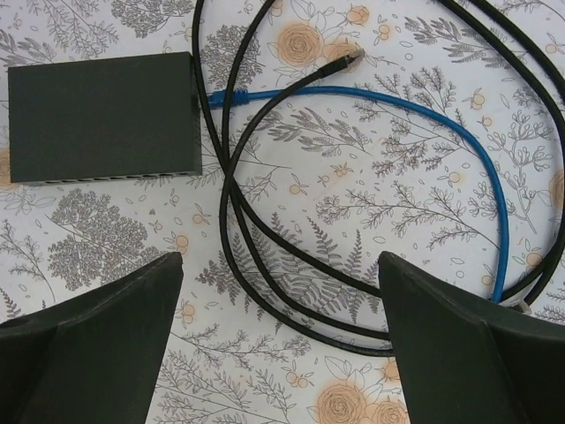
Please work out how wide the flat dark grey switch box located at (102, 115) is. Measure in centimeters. Approx. 10.0cm
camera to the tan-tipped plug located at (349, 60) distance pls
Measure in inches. Approx. 11.2in
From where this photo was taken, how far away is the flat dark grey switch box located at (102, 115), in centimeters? Approx. 28.4cm
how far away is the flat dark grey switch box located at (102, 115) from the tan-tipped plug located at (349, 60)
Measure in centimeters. Approx. 20.8cm
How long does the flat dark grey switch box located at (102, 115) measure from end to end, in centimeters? Approx. 16.1cm
